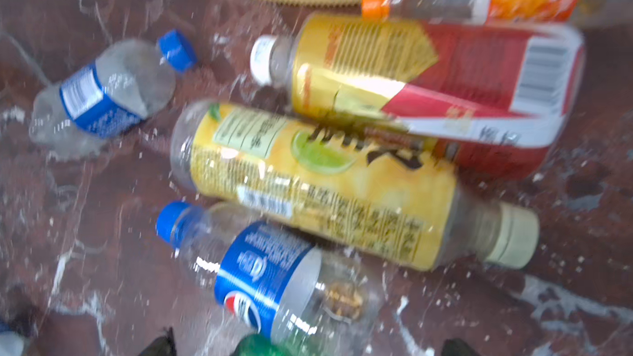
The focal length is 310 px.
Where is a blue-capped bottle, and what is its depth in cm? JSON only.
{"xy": [122, 87], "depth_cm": 25.5}
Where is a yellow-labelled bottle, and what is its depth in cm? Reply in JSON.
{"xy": [383, 199], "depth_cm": 15.6}
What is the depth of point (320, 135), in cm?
17.8
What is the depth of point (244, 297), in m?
0.17
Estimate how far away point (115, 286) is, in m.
0.28
